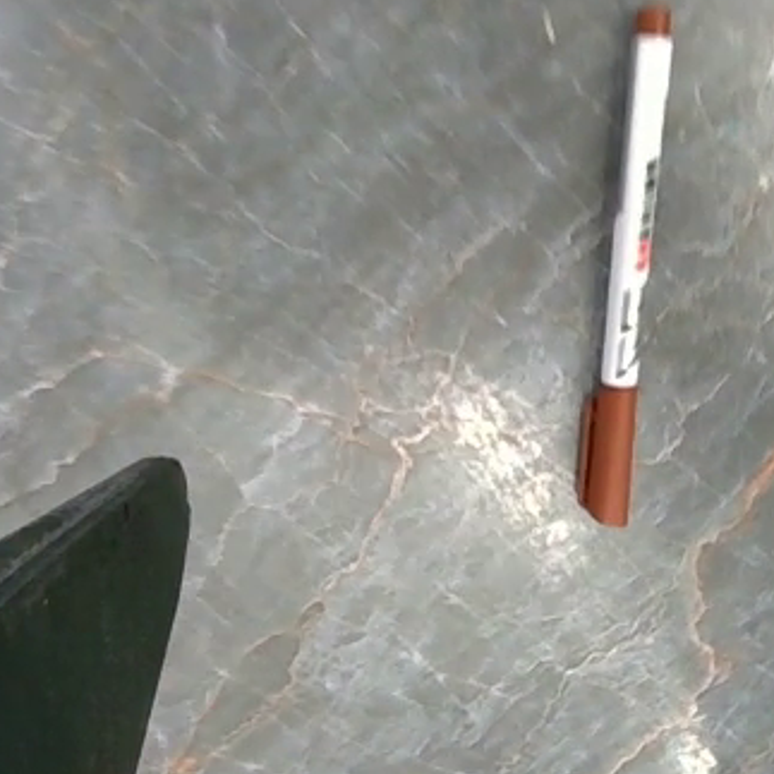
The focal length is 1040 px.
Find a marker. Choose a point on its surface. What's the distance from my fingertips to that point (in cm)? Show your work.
Where the fingertips would meet: pixel (486, 479), depth ≈ 14.9 cm
Marker: pixel (614, 403), depth ≈ 29.2 cm
Forward = object depth - fingertip depth = 29.2 - 14.9 = 14.3 cm
Right of the fingertips ≈ 3.4 cm
Down from the fingertips ≈ -0.3 cm
Total distance = √(forward² + right² + down²) = √(14.3² + 3.4² + (-0.3)²) = 14.7 cm
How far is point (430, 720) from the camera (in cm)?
31.8
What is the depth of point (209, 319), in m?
0.280
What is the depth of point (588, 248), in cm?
28.4
